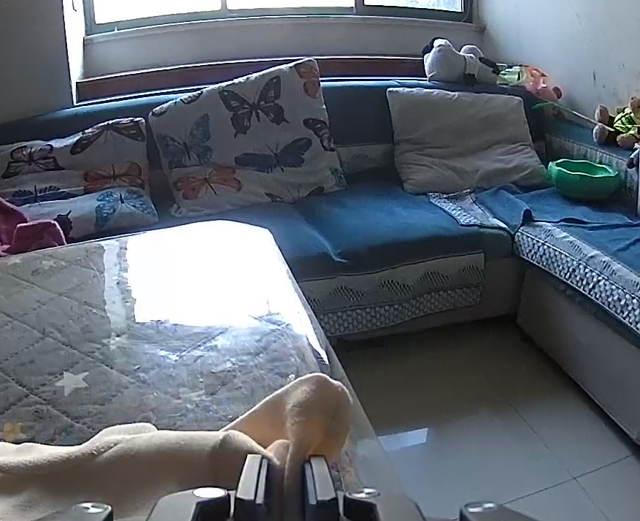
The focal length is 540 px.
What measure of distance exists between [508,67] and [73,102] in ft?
6.247

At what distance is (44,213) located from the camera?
151.0 cm

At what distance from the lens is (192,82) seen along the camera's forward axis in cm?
222.6

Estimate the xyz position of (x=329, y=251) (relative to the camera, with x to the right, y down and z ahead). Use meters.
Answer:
(0.025, -0.024, 1.450)

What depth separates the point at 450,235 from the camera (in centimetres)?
153.9

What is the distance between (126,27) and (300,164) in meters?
1.350

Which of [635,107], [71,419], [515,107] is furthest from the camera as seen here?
[515,107]

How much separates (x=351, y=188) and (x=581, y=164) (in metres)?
0.903

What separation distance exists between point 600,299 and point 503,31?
1.979m

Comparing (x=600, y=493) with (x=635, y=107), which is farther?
(x=635, y=107)

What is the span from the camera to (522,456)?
46.18 inches

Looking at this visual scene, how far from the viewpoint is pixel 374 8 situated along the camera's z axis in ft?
9.079

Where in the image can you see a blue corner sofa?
[393, 226]

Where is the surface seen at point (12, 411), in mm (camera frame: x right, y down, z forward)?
(-203, 95, 305)

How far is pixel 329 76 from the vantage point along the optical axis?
2.320 m

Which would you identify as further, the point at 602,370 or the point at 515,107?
the point at 515,107

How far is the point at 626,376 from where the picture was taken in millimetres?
1166

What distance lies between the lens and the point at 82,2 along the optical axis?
87.42 inches
